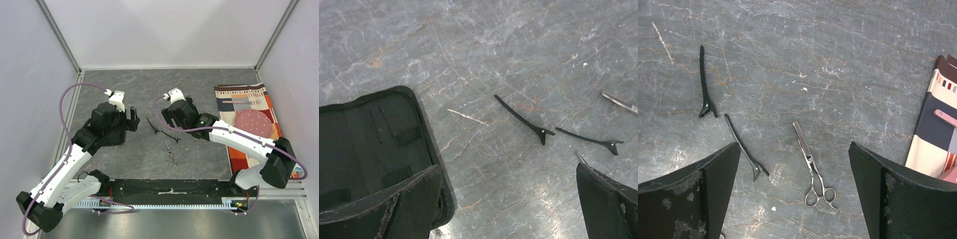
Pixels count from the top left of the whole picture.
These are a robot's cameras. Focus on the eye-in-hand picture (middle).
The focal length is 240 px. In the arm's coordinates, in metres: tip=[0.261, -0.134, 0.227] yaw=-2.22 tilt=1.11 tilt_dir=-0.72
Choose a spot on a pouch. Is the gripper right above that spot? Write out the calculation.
Pouch: pixel (365, 146)
Spot straight below the gripper: (489, 184)
Offset right in the image ≈ -0.181 m
Offset up in the image ≈ 0.053 m
Image right, in the arm's axes = (cos(yaw), sin(yaw)) = (cos(-2.22), sin(-2.22)) = (-0.605, -0.797)
Image up, in the arm's axes = (-sin(yaw), cos(yaw)) = (0.797, -0.605)
Move = offset right × image right + offset up × image up = -0.181 × (-0.605, -0.797) + 0.053 × (0.797, -0.605) = (0.152, 0.112) m
New position = tip + move = (0.261, -0.134) + (0.152, 0.112) = (0.413, -0.022) m
Distance to move = √(0.152² + 0.112²) = 0.189 m
Lined up (within 0.02 m)? 0.189 ≥ 0.02, so no
